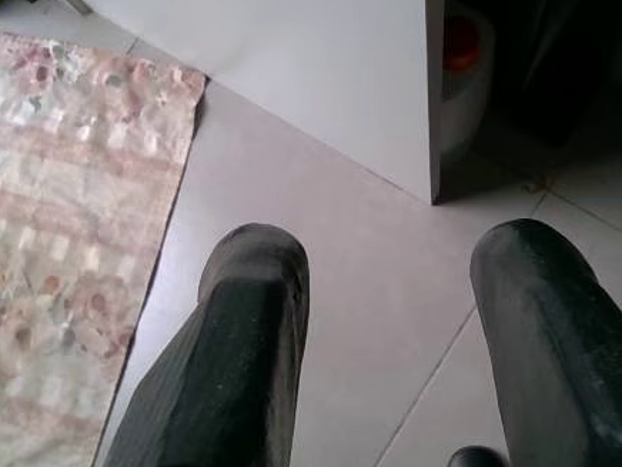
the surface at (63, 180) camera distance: 805mm
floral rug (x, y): (22, 273)
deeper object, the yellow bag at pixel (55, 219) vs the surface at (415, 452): not visible
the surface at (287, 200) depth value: 727mm
